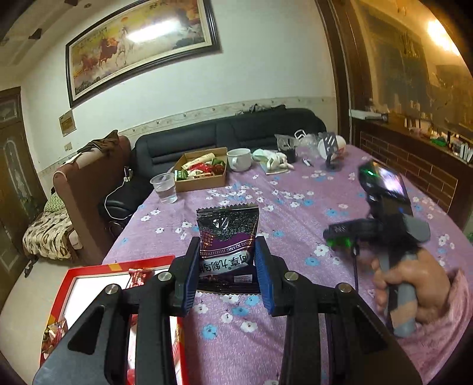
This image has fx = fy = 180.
Determine whether the red box seen at <89, 296> is positioned farther from the camera than the white mug seen at <239, 160>. True or false? Answer: false
The red box seen at <89, 296> and the phone stand seen at <331, 151>: distance? Roughly is fine. Answer: 759 mm
How much is the distance from the white mug seen at <239, 160> to the sofa seen at <224, 133>? Roughly is fine. Answer: 1003 mm
Depth of the sofa seen at <224, 133> from the viewer? Roughly is fine. Answer: 1523 mm
Estimate how far from the lens the phone stand seen at <331, 151> is. Roughly is fine. Answer: 533 mm
Looking at this photo, is the dark purple snack packet seen at <227, 237> farther from the camera than the point at <189, 95>? True or false? Answer: false
The point at <154, 167> or the point at <111, 199>: which one is nearer the camera? Answer: the point at <111, 199>
